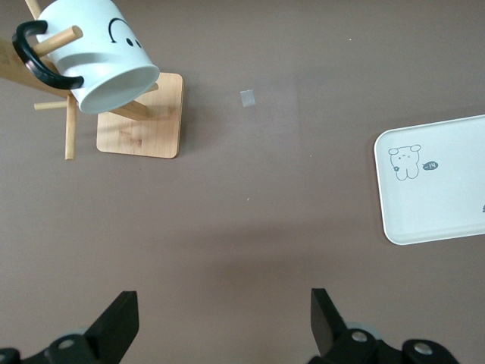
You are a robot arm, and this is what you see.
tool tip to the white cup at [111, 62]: 244 millimeters.
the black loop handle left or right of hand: Left.
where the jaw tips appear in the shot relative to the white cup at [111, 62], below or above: Below.
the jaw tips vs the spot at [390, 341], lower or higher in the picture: Higher.
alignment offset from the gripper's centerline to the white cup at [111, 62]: Left: 118 millimeters and up: 169 millimeters.
